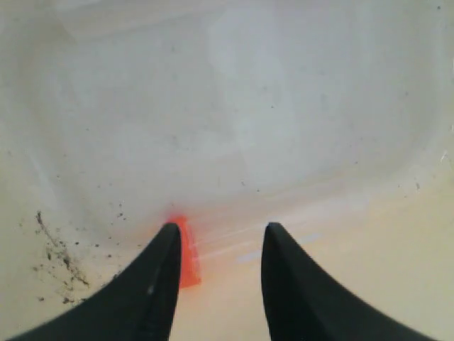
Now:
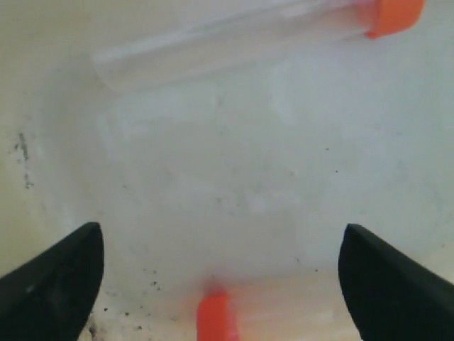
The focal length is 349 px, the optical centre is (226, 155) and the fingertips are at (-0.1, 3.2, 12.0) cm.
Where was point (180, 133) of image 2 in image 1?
[134, 79]
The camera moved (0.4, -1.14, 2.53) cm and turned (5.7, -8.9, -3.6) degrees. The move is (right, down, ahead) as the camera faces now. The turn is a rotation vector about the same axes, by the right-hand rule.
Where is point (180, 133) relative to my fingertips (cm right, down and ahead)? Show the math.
In image 1: (134, 79)
Lens distortion: small
Corrected for the turn = (134, 79) rotated by (-5.7, 8.9, 3.6) degrees = (195, 113)
Shift in y = 113 - 133 = -20 px
Pixels from centre = 113 - 155 = -42 px
Depth = (focal length * move down - pixels from centre * move ahead) / shift = (349 * (-1.14) - (-42) * 2.53) / (-20) = (-397.86 - (-106.26)) / (-20) = -291.6 / (-20) = 14.6 cm
Right of the camera = (x - centre x) * depth / focal length = (180 - 226) * 14.6 / 349 = -1.9 cm
Down from the camera = (y - centre y) * depth / focal length = (133 - 155) * 14.6 / 349 = -0.9 cm
Offset = (right, down, depth) - fingertips = (-1.9, -0.9, 14.6) - (-0.1, 3.2, 12.0) = (-1.8, -4.1, 2.6) cm
Between the fingers? no
